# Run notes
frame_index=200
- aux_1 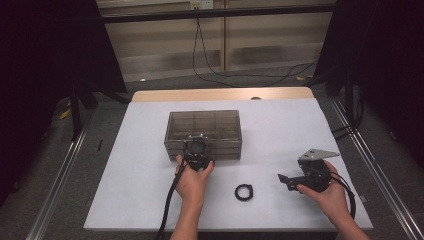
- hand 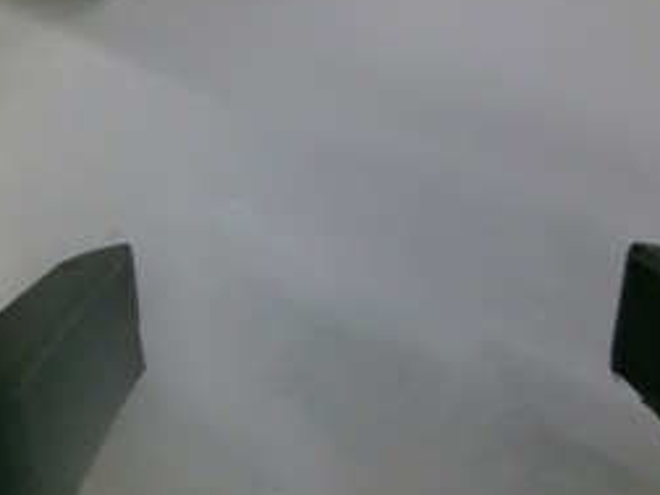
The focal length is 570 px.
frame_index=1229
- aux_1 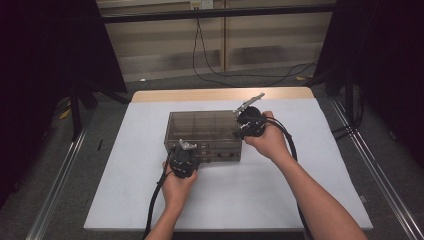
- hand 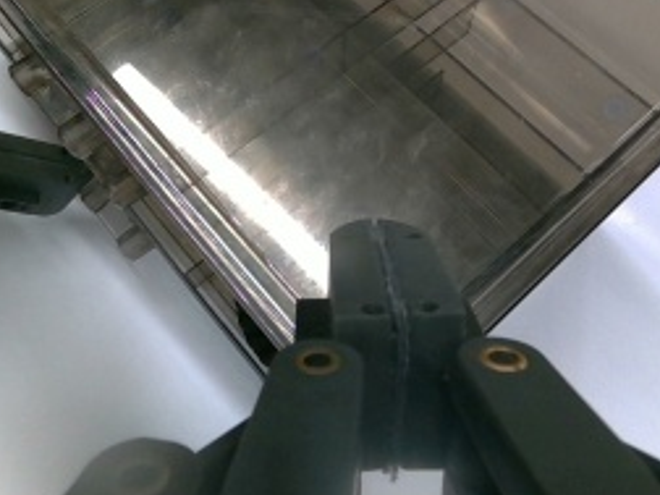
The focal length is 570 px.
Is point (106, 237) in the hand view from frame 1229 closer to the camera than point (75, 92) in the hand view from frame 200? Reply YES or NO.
NO

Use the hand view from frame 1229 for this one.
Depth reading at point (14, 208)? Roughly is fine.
201 millimeters

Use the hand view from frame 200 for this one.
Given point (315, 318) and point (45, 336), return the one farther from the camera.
point (315, 318)

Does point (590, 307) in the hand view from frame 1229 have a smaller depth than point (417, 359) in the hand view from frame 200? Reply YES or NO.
NO

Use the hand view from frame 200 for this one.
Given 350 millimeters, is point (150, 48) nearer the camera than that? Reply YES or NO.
YES

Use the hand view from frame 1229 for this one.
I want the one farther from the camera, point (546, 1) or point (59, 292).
point (59, 292)

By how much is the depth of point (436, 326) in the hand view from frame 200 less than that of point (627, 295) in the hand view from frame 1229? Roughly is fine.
88 millimeters

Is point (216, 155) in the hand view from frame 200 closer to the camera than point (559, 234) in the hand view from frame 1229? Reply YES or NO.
NO

